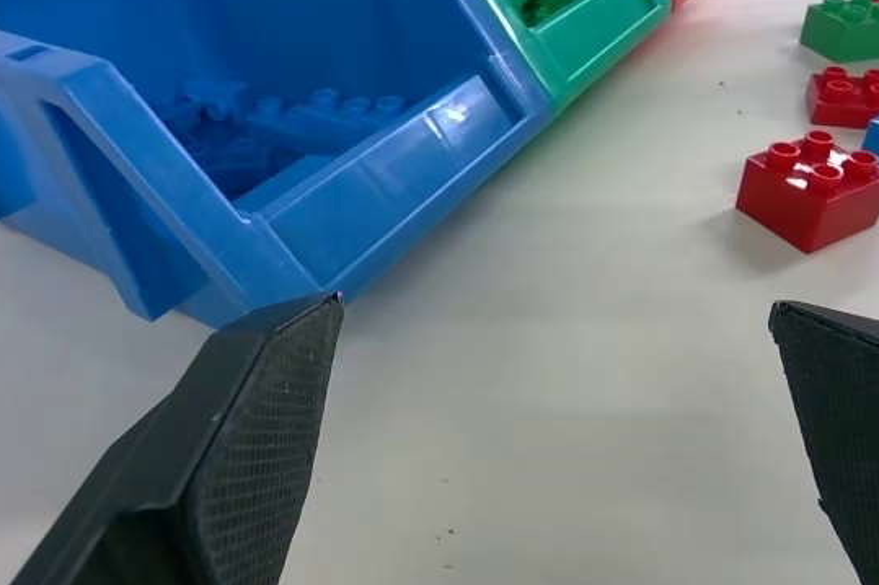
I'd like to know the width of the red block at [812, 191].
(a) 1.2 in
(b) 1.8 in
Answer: (b)
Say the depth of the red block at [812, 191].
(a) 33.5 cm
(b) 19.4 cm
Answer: (b)
